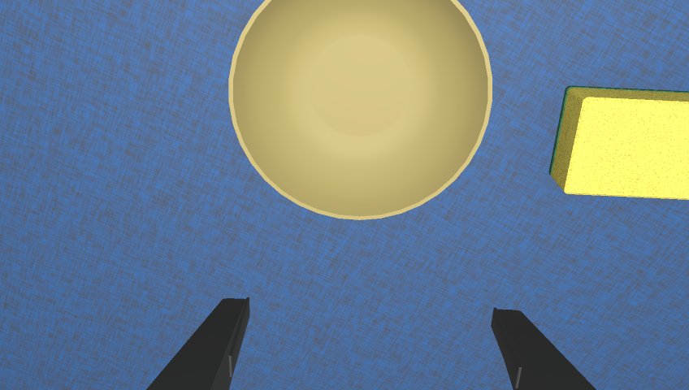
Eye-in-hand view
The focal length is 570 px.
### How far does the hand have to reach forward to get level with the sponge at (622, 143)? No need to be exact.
approx. 255mm

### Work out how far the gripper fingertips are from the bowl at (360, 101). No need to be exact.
approx. 292mm

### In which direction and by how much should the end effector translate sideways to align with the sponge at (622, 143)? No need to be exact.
right: 188mm

